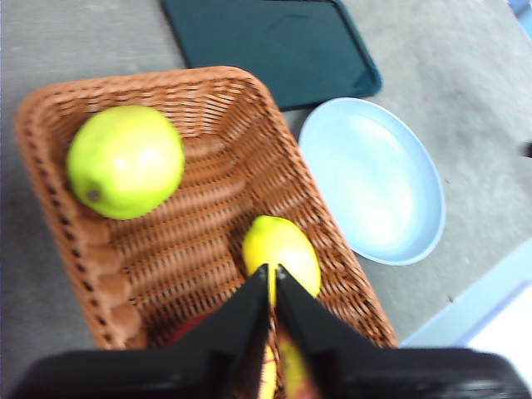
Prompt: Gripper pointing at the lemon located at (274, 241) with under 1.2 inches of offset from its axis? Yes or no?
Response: no

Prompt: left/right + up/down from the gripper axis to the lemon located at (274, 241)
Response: 0.2 centimeters to the right, 5.5 centimeters down

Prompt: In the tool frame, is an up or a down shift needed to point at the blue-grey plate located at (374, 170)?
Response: down

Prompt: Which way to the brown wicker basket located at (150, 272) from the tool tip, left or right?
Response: left

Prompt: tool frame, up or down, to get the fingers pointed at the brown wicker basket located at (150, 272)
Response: down

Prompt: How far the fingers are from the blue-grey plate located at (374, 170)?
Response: around 35.4 centimeters

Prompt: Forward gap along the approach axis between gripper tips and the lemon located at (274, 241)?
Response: around 13.7 centimeters

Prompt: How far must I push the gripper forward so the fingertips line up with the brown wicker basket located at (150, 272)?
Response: around 13.4 centimeters

